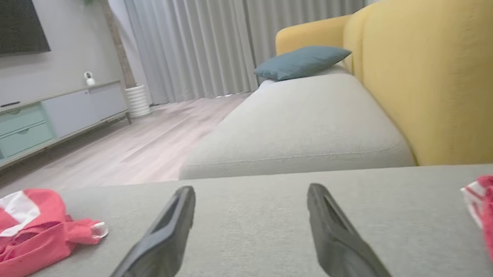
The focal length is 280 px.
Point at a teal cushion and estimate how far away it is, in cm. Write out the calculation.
Position in the image: (296, 64)
Opposite edges: (261, 76), (343, 49)
Size in pixels = sqrt((343 - 261)^2 + (76 - 49)^2) = 86 px
Actual size: about 51.2 cm
Depth = focal length * actual size / size in pixels = 280 * 51.2 / 86 = 166.7 cm
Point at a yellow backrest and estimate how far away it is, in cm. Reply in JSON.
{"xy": [483, 64], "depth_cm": 42.5}
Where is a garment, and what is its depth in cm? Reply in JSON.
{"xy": [21, 235], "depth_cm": 34.6}
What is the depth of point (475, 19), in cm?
41.2
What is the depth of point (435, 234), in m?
0.259
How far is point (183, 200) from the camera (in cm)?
10.0
